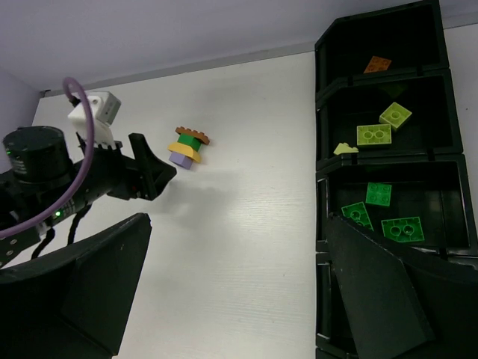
Operator: Measuring x from the photo's centre, increasing to the right, is the green brick seen at (x=400, y=229)'s horizontal error negative or positive?
Robot: positive
Operator: If the camera had to face the green brick seen at (x=400, y=229) squarely, which way would it rotate, left or right?
Robot: right
